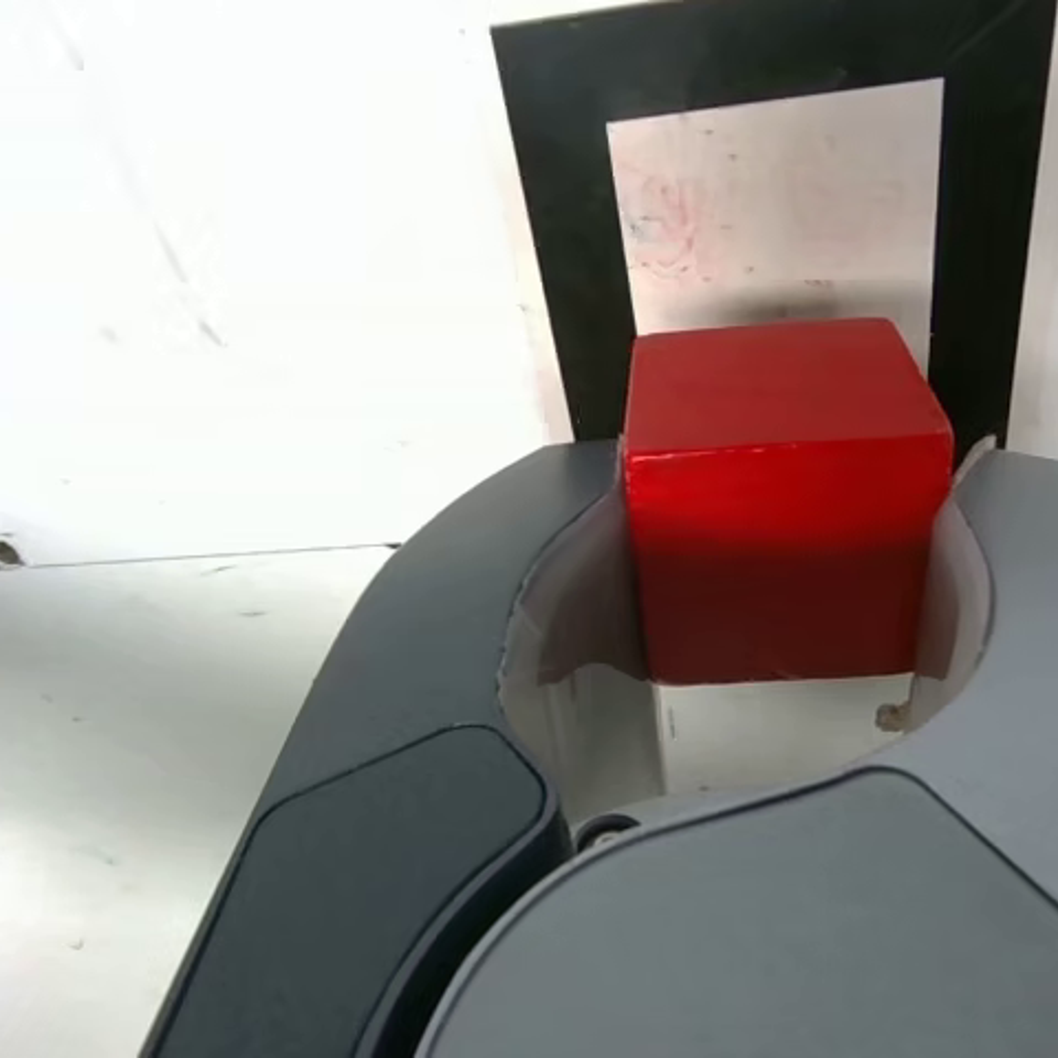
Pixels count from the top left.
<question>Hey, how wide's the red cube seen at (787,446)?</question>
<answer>About 3.8 centimeters</answer>
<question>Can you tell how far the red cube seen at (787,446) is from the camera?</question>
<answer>About 10.1 centimeters</answer>
